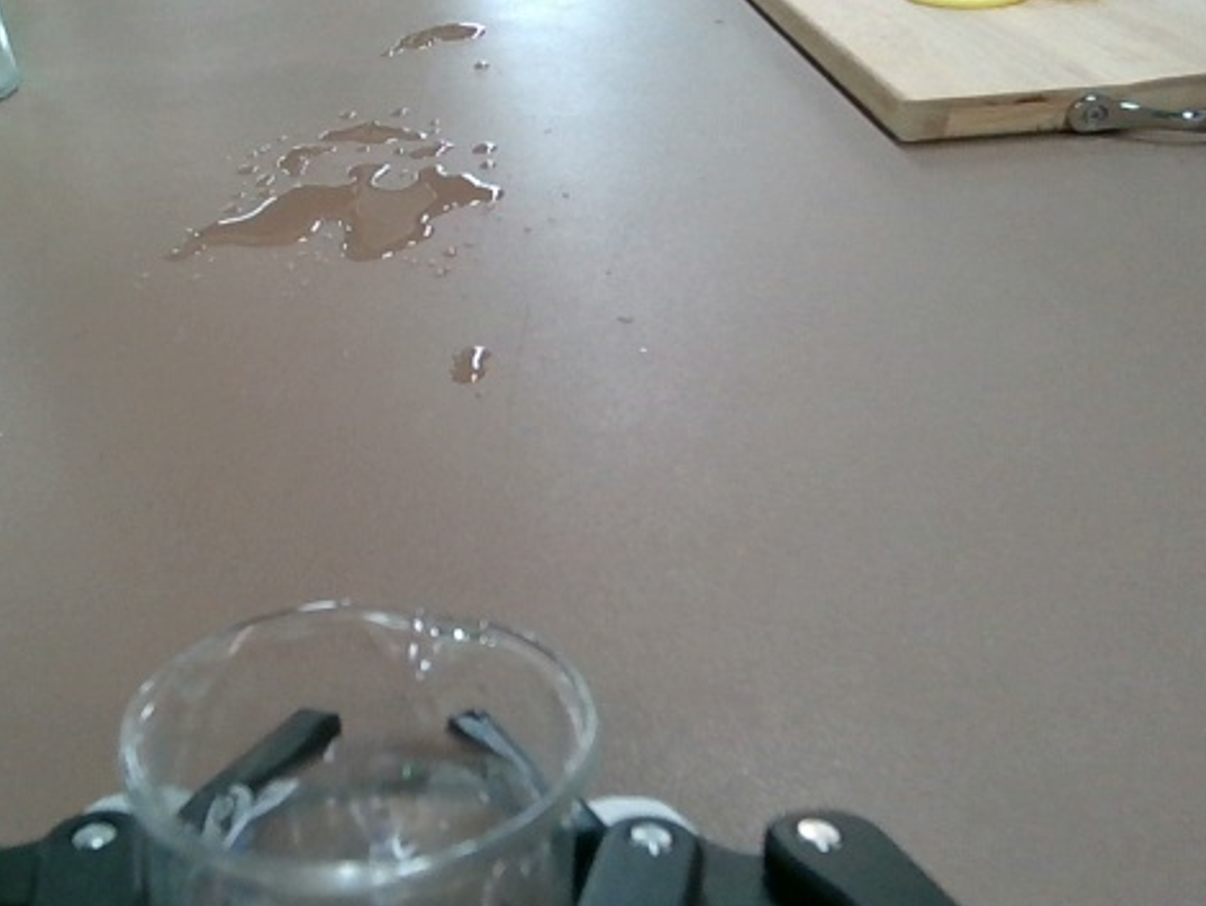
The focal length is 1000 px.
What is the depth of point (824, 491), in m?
0.22
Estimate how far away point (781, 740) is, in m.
0.17
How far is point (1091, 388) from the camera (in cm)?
23.9
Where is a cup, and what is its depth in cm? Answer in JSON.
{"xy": [355, 781], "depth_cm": 14.9}
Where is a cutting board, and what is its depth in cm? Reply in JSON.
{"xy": [1189, 37], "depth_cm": 40.0}
